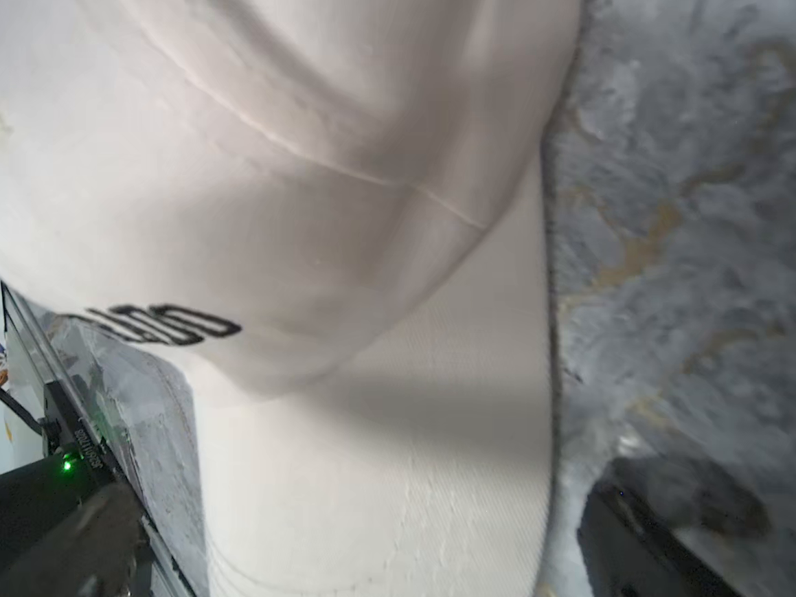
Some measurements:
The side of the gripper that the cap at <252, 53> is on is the left.
